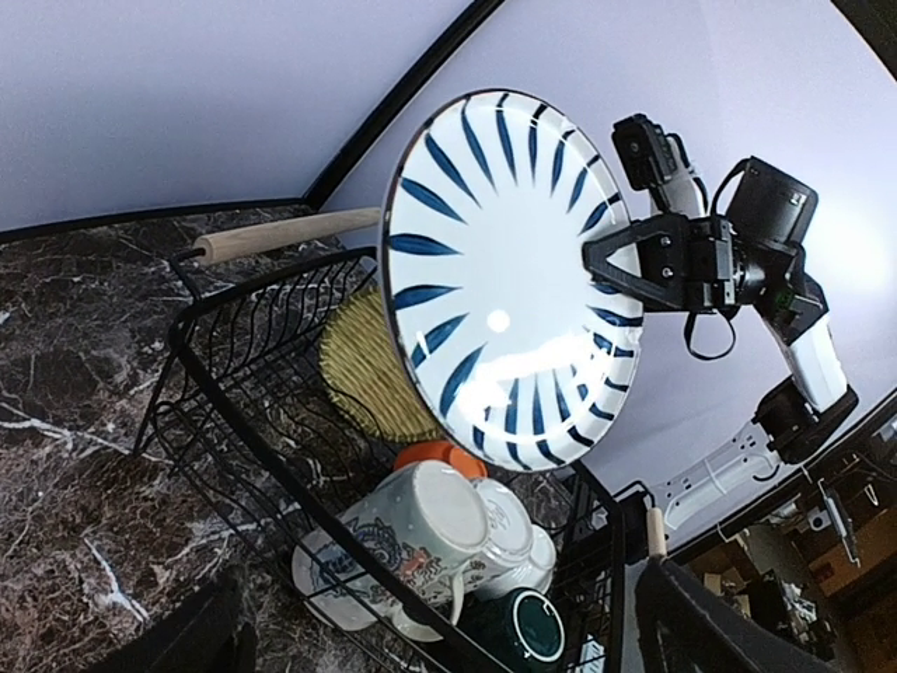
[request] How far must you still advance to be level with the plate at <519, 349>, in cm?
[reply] 16.1 cm
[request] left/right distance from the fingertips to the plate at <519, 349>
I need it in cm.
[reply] right: 3.9 cm
